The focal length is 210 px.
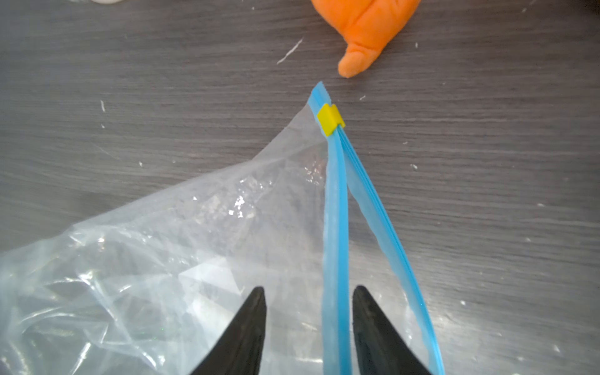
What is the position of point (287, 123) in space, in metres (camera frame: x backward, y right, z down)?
(-0.147, -0.013, -0.037)

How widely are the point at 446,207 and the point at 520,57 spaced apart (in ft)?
0.285

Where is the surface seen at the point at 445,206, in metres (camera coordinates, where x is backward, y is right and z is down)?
(-0.128, 0.085, 0.015)

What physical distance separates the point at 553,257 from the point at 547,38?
0.370 ft

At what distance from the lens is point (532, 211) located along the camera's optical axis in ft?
0.386

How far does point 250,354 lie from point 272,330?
0.096m

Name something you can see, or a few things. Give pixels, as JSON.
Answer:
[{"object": "slider", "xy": [330, 119]}, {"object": "bag", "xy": [178, 243]}]

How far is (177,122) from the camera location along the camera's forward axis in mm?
168

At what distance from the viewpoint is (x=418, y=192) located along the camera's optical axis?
0.131 meters

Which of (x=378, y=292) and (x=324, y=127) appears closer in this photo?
(x=324, y=127)

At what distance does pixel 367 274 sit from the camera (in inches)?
5.51

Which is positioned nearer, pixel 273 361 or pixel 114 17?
pixel 273 361

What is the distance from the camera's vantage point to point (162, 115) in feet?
0.561

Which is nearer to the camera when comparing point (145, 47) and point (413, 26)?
point (413, 26)

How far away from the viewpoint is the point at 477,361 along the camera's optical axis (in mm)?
127

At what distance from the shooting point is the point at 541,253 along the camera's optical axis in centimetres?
11.7

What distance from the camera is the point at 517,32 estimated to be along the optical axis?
0.115 m

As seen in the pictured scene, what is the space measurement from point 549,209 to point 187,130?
24.0 cm
